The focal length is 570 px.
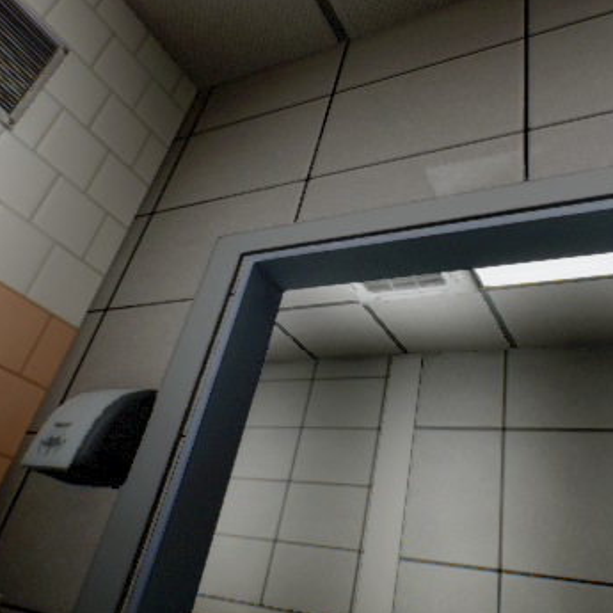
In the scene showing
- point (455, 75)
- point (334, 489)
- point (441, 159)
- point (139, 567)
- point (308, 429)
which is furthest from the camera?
point (308, 429)

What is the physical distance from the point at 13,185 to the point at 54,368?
694 mm

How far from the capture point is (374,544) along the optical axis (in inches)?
181

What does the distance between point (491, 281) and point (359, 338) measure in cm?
158

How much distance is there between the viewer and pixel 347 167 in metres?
2.03

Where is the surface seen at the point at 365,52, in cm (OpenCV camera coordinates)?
(26, -113, 239)

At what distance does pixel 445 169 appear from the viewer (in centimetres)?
177

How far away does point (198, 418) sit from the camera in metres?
1.78

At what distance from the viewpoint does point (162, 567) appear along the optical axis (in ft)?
5.34

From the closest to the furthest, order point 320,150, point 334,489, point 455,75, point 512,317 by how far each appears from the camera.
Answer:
point 455,75, point 320,150, point 512,317, point 334,489

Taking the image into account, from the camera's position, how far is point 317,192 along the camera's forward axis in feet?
6.72

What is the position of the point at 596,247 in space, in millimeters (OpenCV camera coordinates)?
(833, -171, 1543)

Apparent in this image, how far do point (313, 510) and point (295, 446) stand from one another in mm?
629

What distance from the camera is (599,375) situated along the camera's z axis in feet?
14.1

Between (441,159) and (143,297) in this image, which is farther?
(143,297)

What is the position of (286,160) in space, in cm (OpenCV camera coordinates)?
(-7, -59, 225)

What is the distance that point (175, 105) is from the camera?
2.87 metres

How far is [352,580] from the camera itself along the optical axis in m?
4.59

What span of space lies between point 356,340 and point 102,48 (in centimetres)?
340

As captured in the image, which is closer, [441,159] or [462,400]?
[441,159]

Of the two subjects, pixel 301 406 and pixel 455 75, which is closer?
pixel 455 75

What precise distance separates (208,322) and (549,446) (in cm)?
332

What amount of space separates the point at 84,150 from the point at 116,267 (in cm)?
51
